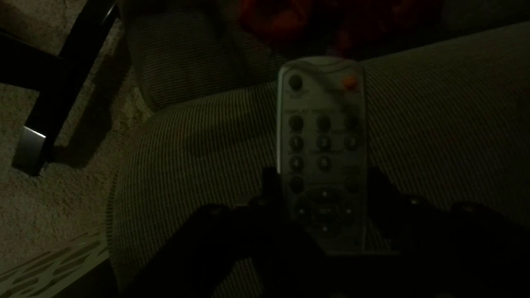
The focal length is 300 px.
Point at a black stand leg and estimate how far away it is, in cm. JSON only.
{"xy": [70, 82], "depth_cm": 90.3}
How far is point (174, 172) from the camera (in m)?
0.36
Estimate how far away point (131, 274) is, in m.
0.34
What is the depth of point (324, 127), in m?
0.16
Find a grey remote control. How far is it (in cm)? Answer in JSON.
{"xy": [323, 132], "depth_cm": 15.8}
